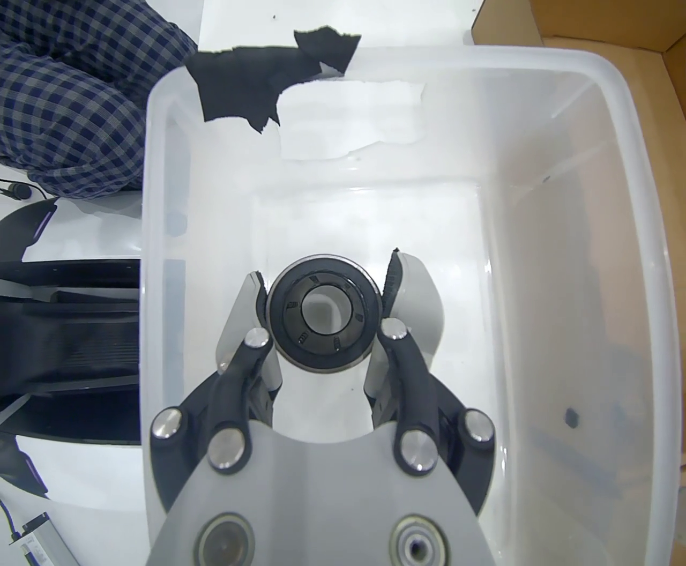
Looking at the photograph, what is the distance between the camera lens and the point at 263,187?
186 millimetres

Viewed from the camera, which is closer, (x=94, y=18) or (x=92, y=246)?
(x=94, y=18)

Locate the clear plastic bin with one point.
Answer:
(632, 214)

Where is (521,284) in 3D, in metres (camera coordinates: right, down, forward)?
(0.118, 0.008, 0.154)

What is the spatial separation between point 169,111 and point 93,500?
636mm

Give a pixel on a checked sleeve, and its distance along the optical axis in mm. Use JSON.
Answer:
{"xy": [70, 97], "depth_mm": 264}

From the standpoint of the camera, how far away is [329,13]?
0.210 meters

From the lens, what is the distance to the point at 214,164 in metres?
0.139

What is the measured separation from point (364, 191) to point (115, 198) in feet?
1.616

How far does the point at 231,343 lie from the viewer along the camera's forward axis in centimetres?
9.2

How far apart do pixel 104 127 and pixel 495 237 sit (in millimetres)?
428

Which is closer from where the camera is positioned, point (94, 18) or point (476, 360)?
point (476, 360)

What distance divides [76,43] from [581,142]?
0.577 m

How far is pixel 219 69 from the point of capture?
0.312 feet

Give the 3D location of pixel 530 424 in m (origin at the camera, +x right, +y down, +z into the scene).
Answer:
(0.123, 0.094, 0.148)

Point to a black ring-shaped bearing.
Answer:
[284, 313]

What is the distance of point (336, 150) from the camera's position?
148 mm

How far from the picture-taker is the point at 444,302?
0.178 m

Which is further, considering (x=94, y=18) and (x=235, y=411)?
(x=94, y=18)

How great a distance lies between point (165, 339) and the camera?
93mm
